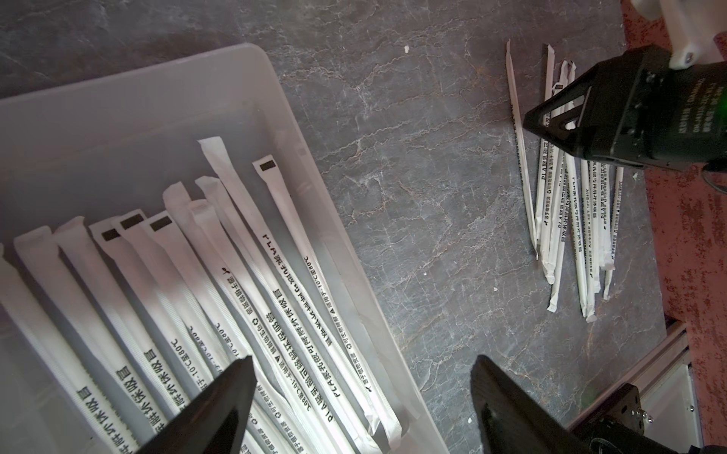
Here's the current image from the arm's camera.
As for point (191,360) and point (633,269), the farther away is point (633,269).
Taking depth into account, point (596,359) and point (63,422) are 538 millimetres apart.
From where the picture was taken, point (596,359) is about 352 millimetres away.
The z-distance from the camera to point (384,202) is 230 millimetres.
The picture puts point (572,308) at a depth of 337 millimetres.
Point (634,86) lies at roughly 177 millimetres from the camera.
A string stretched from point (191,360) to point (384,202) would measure 176 millimetres.
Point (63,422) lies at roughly 137 millimetres from the camera.
